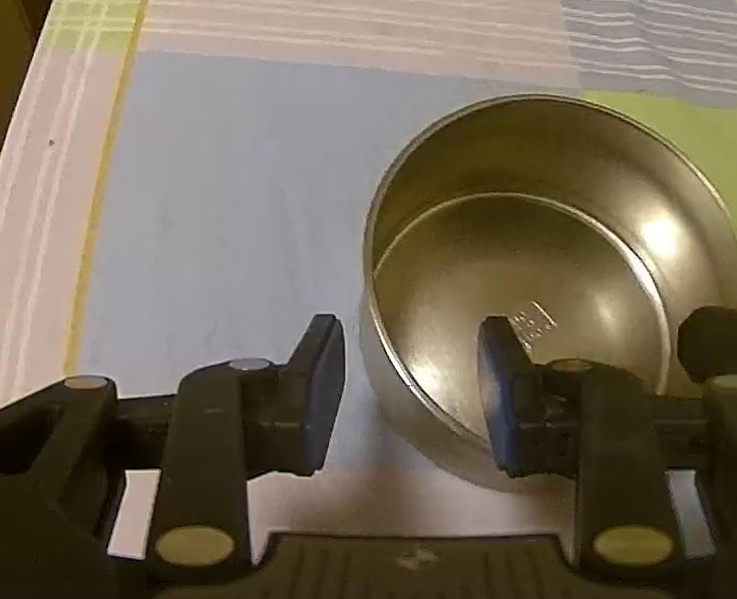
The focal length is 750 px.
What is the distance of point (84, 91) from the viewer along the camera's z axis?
0.256 metres

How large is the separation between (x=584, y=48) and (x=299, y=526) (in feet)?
0.710

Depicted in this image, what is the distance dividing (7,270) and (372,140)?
0.134 metres

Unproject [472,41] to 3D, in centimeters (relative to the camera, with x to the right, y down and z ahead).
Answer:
(4.1, -10.2, 28.4)

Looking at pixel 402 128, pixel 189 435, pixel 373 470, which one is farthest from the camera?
pixel 402 128

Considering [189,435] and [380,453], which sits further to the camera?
[380,453]

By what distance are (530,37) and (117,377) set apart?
0.206 meters

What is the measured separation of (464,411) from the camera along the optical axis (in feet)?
0.734

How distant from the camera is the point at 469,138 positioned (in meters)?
0.219

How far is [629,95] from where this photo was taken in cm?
28.1

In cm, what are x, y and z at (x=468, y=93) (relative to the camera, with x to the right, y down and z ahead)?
(3.8, -7.7, 27.3)

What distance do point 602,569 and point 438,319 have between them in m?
0.173

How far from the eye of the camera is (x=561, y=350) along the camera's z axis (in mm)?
231

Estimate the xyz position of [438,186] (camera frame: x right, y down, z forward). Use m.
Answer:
(0.022, -0.035, 0.232)

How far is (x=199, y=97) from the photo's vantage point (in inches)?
10.22

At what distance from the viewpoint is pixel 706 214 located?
21.0 cm

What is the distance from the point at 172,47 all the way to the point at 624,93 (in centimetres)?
18.0

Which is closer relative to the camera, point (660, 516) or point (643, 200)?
point (660, 516)

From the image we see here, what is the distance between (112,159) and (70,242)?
1.34 inches

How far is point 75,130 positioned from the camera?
249mm

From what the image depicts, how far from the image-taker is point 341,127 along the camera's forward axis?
261 millimetres

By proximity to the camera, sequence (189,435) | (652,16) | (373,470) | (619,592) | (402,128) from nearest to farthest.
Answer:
(619,592)
(189,435)
(373,470)
(402,128)
(652,16)
